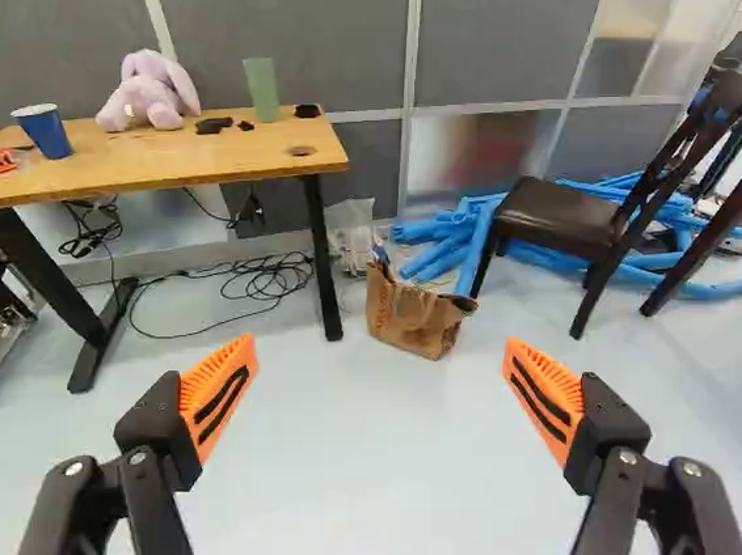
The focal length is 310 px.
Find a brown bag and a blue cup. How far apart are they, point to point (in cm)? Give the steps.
Brown bag: pixel (413, 316), depth ≈ 108.0 cm
Blue cup: pixel (42, 134), depth ≈ 71.1 cm
Offset across the image ≈ 103.0 cm
Depth offset = 108.0 − 71.1 = 36.9 cm
Total distance = √(offset across the image² + depth offset²) = √(103.0² + 36.9²) = 109.4 cm
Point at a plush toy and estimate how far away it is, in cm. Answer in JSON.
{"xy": [147, 90], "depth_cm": 89.1}
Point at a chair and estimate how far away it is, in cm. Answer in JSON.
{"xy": [546, 211], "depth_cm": 112.6}
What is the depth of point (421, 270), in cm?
150.1
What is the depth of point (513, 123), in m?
1.51
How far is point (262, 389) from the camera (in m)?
1.05
